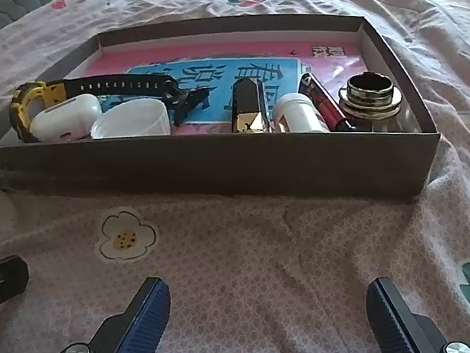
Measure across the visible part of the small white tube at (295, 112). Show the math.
Real size ≈ 2.4 cm
Endpoints: (272, 112), (318, 112)
Size in the image = 318 − 272 = 46 px
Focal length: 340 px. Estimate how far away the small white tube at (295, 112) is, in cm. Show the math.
Distance = focal length × real size / size in the image = 340 × 2.4 / 46 = 17.7 cm
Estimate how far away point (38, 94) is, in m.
0.219
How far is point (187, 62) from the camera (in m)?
0.303
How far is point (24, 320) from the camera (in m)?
0.127
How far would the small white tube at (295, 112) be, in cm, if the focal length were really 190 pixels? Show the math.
Distance = focal length × real size / size in the image = 190 × 2.4 / 46 = 9.9 cm
